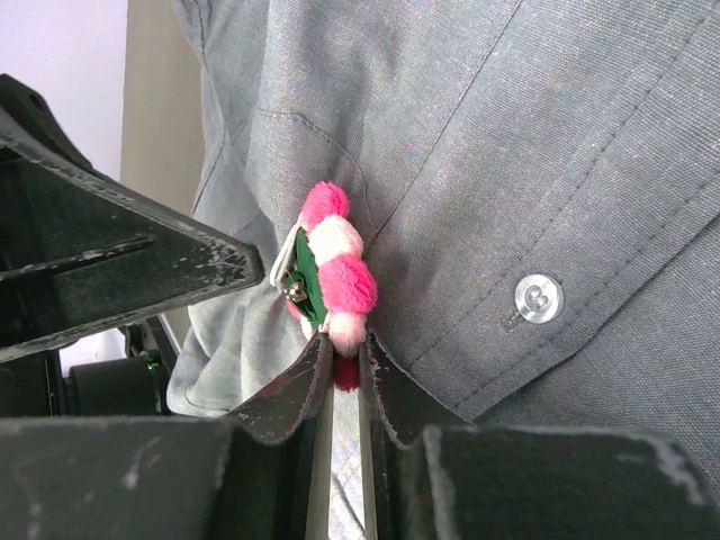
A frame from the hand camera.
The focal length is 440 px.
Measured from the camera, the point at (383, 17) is 13.8 cm away.
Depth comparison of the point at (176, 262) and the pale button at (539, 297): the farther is the point at (176, 262).
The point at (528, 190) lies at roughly 10.4 cm from the camera.
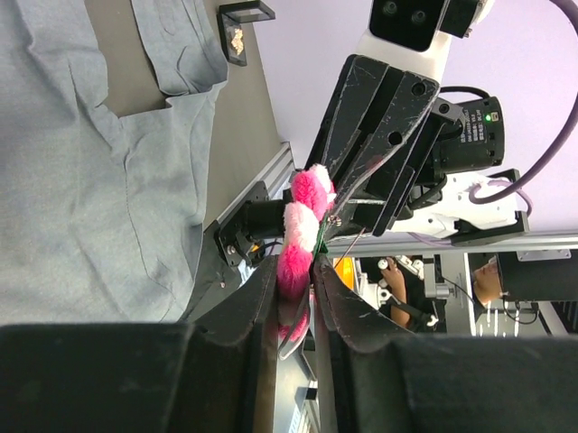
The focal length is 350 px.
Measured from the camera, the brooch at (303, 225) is 12.6 cm away.
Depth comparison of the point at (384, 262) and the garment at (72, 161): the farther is the point at (384, 262).
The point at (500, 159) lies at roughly 27.3 cm from the camera.
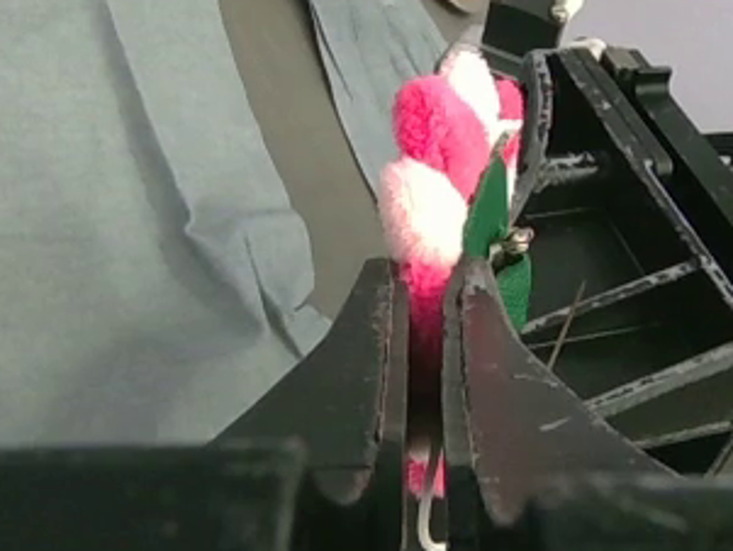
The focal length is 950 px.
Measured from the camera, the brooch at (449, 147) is 13.8 cm away.
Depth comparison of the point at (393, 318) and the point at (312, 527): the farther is the point at (393, 318).
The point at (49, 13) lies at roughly 40.5 cm from the camera.
